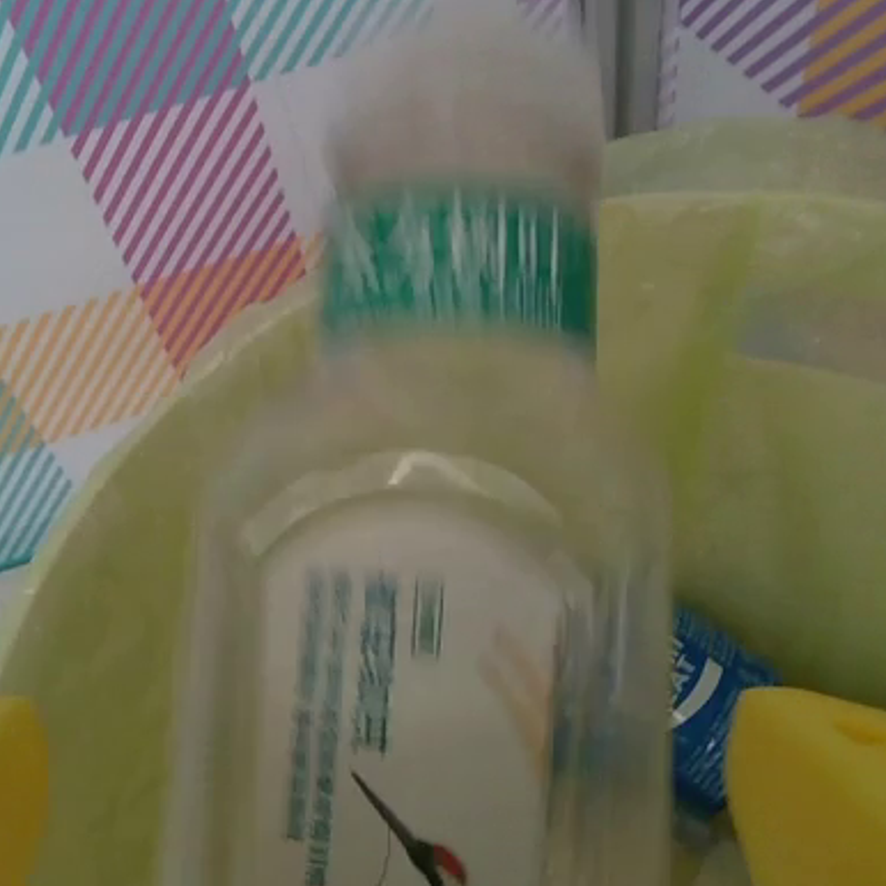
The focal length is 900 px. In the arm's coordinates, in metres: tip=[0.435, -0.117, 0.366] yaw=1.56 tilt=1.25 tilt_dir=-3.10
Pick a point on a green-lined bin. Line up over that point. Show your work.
Green-lined bin: at (838, 444)
Where the gripper would land: (391, 768)
Offset right in the picture ≈ 0.117 m
Offset up in the picture ≈ 0.132 m
Picture right, in the arm's axes = (cos(yaw), sin(yaw)) = (cos(1.56), sin(1.56)) = (0.011, 1.000)
Picture up, in the arm's axes = (-sin(yaw), cos(yaw)) = (-1.000, 0.011)
Move = offset right × picture right + offset up × picture up = 0.117 × (0.011, 1.000) + 0.132 × (-1.000, 0.011) = (-0.131, 0.118) m
New position = tip + move = (0.435, -0.117) + (-0.131, 0.118) = (0.304, 0.001) m
Distance to move = √((-0.131)² + 0.118²) = 0.176 m
Lined up already (within 0.02 m)? 0.176 ≥ 0.02, so no
